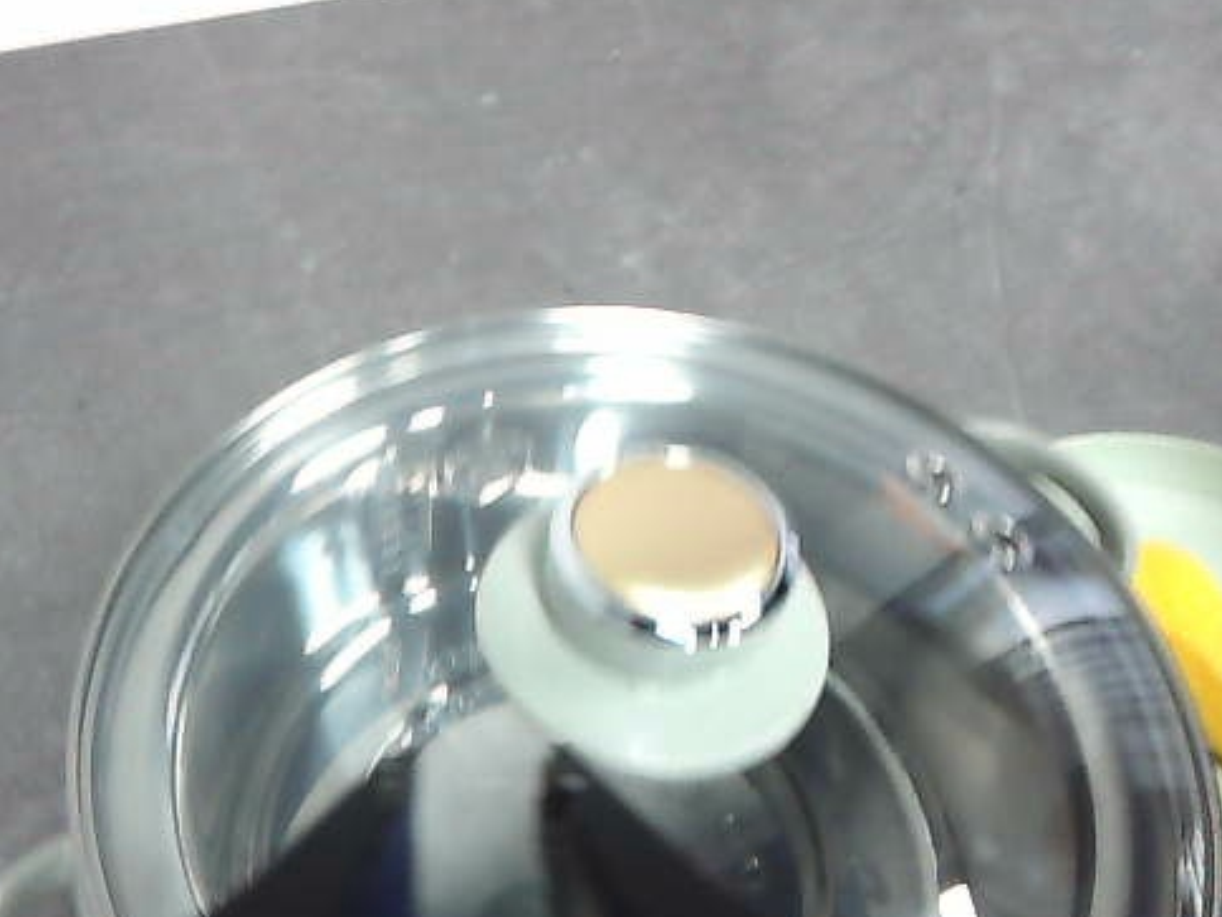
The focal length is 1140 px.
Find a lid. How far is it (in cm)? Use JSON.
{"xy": [963, 797], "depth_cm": 31.2}
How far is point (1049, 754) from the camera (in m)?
0.285
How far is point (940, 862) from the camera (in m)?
0.316
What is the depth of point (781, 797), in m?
0.343
